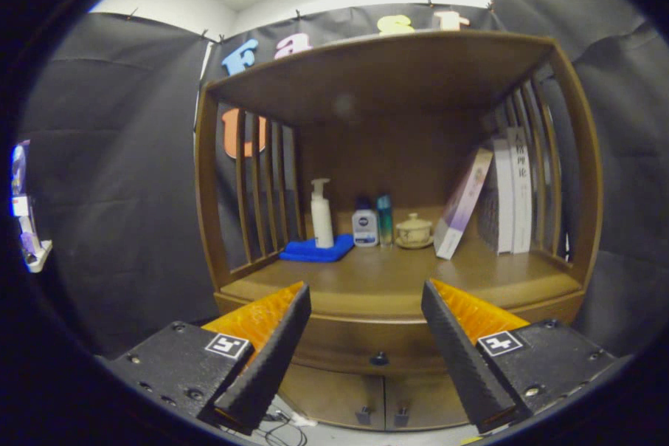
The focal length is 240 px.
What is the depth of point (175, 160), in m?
0.861
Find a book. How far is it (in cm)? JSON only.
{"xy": [463, 204], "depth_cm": 41.0}
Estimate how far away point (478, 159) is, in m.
0.400
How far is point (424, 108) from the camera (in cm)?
52.3
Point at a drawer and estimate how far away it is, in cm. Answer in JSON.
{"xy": [368, 345], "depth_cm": 24.2}
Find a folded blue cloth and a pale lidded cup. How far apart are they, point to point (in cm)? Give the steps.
Folded blue cloth: at (316, 250), depth ≈ 48.0 cm
Pale lidded cup: at (414, 230), depth ≈ 50.1 cm
Offset across the image ≈ 21.3 cm
Depth offset = 50.1 - 48.0 = 2.1 cm
Total distance = √(offset across the image² + depth offset²) = √(21.3² + 2.1²) = 21.4 cm
